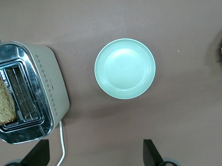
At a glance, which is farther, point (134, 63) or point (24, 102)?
point (134, 63)

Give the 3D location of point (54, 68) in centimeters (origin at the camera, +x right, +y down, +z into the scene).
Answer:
(-17.2, -4.3, 47.9)

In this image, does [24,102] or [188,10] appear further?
[188,10]

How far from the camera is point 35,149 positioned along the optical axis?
127mm

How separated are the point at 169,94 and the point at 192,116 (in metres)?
0.12

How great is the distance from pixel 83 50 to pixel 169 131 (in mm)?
423

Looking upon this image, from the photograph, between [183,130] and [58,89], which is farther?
[183,130]

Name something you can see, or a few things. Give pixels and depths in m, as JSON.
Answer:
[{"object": "toaster", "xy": [50, 84], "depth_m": 0.420}, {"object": "mint-green plate", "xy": [125, 68], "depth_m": 0.540}]

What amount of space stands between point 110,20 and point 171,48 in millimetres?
223

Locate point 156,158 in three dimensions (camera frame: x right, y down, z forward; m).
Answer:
(0.033, 0.055, 0.116)

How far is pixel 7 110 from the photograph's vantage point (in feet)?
1.26

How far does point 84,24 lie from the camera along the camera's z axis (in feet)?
1.70

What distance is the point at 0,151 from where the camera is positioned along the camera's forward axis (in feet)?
1.97

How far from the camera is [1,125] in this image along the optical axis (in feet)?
1.27

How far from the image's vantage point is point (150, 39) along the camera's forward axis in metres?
0.53

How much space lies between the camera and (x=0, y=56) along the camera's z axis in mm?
354

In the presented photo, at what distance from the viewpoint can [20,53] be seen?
355 mm

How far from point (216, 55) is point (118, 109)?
376 millimetres
